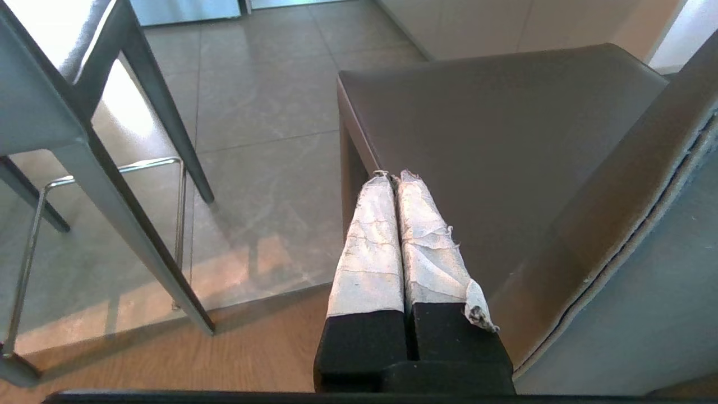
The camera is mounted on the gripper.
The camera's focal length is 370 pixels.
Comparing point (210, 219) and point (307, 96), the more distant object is point (307, 96).
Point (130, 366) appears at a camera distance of 30.1 in.
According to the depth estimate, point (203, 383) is 29.5 in from the camera.
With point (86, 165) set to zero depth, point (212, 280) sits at 18.2 in.
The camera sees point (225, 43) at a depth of 71.1 in.
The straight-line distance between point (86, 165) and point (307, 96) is 44.1 in.
